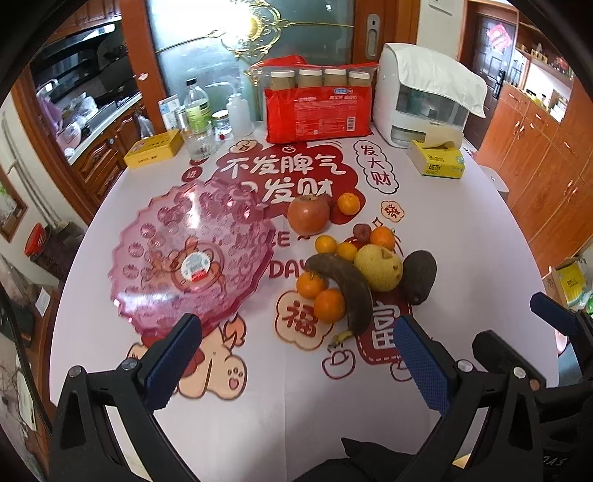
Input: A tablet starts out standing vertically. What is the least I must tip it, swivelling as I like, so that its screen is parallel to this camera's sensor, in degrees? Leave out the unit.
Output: 54
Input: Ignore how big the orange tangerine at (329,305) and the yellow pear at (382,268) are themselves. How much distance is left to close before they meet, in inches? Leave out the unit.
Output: 1.5
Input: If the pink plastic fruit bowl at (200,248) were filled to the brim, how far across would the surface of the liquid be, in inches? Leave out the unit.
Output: 10.0
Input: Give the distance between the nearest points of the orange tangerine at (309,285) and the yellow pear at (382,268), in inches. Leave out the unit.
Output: 1.7
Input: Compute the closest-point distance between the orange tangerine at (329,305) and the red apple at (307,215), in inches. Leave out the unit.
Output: 4.1
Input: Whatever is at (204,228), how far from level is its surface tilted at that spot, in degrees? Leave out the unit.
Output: 36
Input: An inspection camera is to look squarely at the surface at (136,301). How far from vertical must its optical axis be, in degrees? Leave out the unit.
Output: 46
